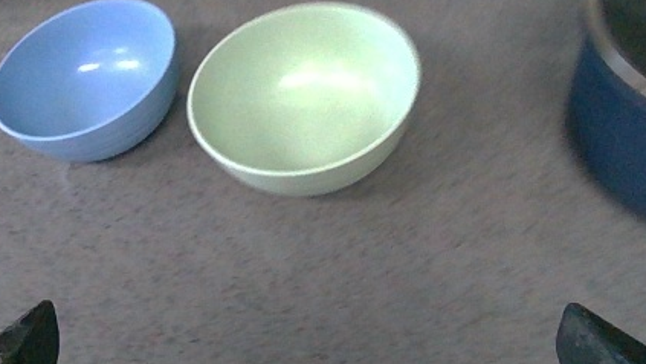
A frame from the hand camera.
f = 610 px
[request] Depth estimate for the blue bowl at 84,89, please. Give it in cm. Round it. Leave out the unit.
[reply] 45
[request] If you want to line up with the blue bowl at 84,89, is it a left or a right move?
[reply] left
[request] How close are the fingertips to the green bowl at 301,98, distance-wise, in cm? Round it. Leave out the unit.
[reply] 31
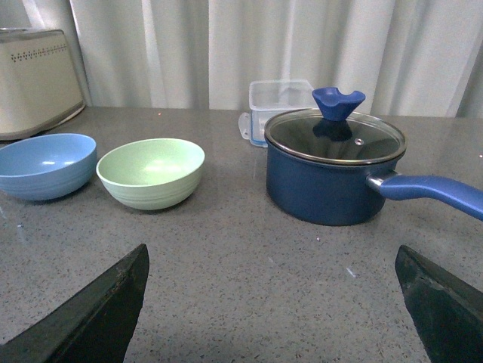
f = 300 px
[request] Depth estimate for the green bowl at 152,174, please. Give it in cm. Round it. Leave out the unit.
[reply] 43
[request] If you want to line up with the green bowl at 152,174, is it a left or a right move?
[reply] left
